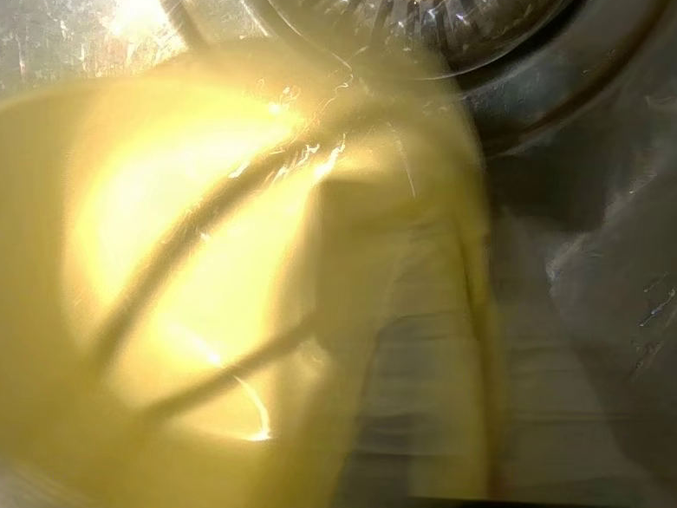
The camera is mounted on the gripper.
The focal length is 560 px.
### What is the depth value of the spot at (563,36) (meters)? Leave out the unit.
0.14

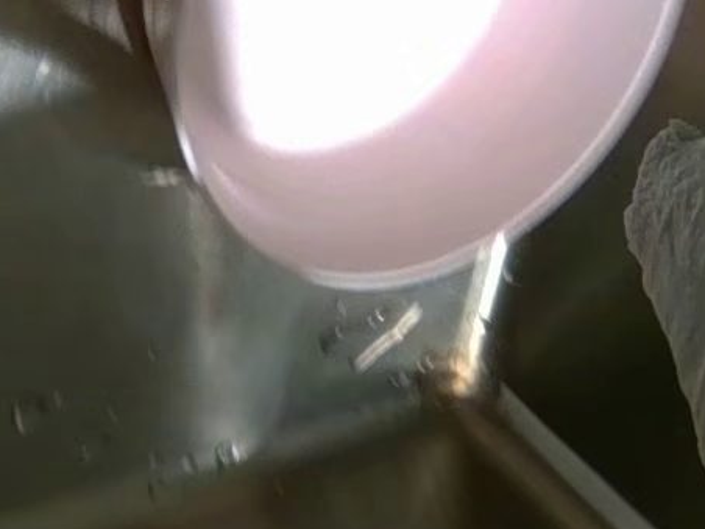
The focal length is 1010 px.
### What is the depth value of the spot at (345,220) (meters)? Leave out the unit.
0.24

